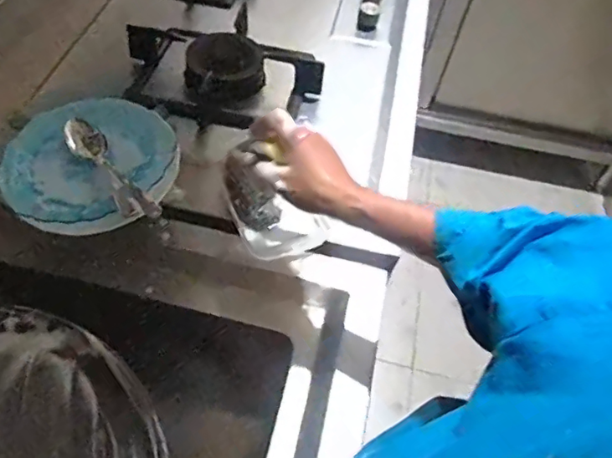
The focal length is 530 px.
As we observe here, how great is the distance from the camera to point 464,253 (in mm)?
419

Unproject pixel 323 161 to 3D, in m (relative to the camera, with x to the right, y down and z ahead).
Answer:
(0.015, -0.060, 0.473)

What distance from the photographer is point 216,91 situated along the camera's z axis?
72.2cm

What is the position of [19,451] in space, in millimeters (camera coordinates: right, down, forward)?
(-237, 185, 425)

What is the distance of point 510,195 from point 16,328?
1719 millimetres

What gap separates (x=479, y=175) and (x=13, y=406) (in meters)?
1.68

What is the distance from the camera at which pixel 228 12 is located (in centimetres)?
90.0

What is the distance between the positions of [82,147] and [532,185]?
158.3 centimetres

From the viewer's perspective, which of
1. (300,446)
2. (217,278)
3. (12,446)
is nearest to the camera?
(12,446)

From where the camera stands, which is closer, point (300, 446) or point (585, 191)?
point (300, 446)

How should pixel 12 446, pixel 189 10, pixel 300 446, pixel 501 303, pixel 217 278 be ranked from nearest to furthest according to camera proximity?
pixel 501 303, pixel 12 446, pixel 300 446, pixel 217 278, pixel 189 10

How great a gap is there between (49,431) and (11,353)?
81 mm

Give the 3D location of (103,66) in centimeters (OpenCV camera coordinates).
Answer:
(-31.7, -25.5, 81.0)

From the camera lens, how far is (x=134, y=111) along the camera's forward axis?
673 mm

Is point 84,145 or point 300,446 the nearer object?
point 300,446

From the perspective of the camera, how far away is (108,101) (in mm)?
676

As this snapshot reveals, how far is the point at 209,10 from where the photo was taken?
34.88 inches

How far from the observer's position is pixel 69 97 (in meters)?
0.78

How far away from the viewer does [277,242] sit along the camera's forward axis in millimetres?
615

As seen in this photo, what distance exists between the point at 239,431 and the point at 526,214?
1.866 feet

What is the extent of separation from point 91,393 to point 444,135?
1558 mm

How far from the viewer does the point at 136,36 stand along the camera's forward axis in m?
0.74

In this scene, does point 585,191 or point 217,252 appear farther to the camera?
point 585,191
